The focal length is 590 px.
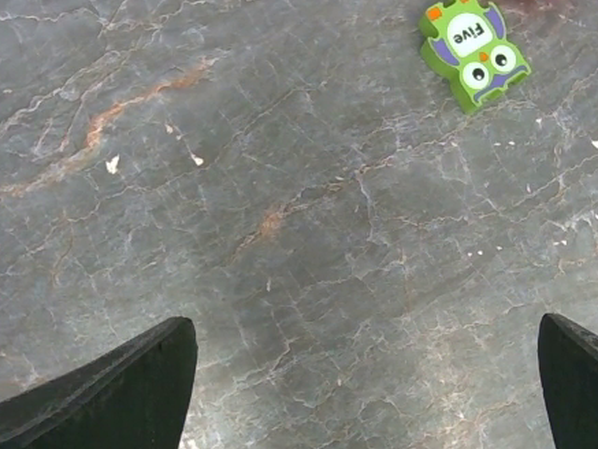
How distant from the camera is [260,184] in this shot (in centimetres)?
36.5

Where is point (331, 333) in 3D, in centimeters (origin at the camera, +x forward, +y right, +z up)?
(35.7, 2.1, -6.6)

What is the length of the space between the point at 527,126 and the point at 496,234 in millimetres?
78

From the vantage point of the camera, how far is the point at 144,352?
0.390 ft

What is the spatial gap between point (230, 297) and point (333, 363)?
7.3cm

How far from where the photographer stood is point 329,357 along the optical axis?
13.95 inches

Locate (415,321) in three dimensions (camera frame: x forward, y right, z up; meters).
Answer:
(0.362, 0.073, -0.060)

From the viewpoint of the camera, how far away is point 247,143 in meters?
0.368

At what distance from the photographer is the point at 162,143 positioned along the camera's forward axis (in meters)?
0.363

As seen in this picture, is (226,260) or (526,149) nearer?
(226,260)

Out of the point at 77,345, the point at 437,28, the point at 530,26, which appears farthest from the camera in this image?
the point at 530,26

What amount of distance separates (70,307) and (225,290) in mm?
85

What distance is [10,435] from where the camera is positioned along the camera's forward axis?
0.266ft

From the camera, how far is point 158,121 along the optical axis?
0.365 metres

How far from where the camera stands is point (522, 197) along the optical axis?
1.243 ft

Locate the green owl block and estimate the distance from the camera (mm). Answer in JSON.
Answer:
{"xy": [475, 49], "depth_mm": 370}

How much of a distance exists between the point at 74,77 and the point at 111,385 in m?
0.299

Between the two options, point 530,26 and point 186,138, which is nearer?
point 186,138
